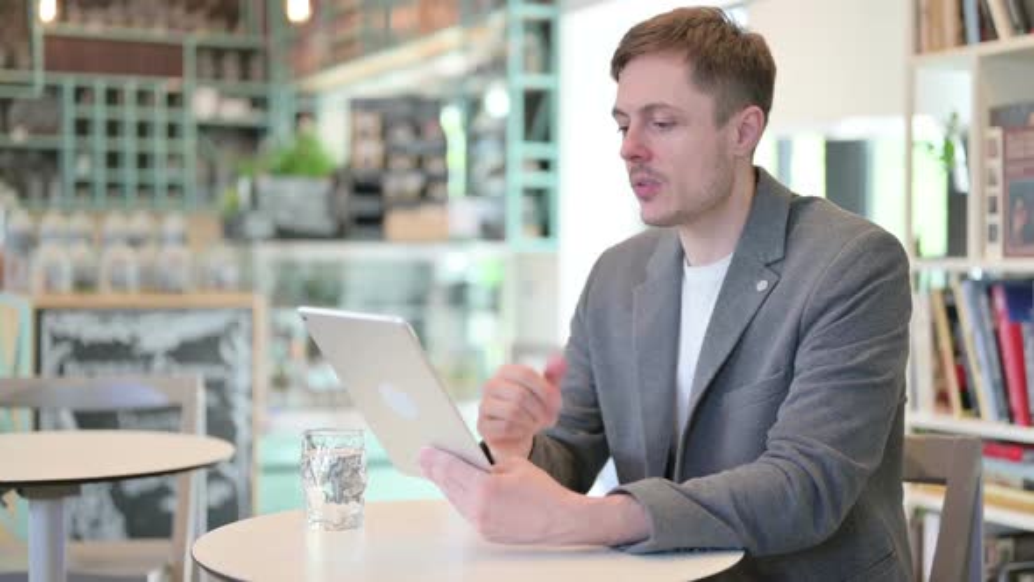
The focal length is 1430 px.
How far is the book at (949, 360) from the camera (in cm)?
349.0
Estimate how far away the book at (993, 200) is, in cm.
335.4
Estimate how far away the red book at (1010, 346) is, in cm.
327.9
